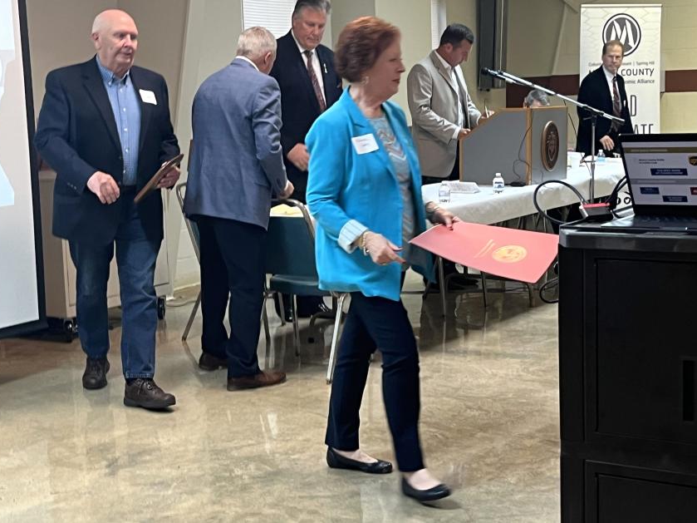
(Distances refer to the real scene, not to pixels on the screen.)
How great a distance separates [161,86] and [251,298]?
96cm

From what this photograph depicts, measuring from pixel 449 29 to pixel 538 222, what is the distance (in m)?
1.49

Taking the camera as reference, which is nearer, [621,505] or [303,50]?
[621,505]

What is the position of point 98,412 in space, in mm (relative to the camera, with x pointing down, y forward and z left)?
(595, 4058, 984)

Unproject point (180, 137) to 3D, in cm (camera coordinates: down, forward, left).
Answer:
(-76, 630, 103)

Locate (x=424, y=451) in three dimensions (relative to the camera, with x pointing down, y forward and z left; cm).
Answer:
(64, 348, -26)

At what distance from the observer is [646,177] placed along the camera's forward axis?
2056 mm

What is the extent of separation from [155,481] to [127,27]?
1.78 metres

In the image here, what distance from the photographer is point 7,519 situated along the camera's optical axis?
300 cm

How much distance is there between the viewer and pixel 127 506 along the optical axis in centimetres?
304

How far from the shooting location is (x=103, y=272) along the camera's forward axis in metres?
4.25

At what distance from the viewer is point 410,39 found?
868cm

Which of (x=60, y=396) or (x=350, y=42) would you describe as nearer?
(x=350, y=42)

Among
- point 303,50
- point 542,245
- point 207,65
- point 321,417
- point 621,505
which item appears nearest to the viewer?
point 621,505

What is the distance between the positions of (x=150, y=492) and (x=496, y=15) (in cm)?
814

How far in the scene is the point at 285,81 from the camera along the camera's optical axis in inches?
208

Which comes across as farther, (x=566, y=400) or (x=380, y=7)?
(x=380, y=7)

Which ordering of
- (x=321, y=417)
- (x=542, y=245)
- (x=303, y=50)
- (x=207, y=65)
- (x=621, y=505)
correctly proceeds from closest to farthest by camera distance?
(x=621, y=505) < (x=542, y=245) < (x=321, y=417) < (x=303, y=50) < (x=207, y=65)

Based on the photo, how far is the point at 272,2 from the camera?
7753 mm

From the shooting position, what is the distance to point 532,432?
363cm

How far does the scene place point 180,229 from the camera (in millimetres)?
6528

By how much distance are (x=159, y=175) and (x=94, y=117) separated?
0.34 metres

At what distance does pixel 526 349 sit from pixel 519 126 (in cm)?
127
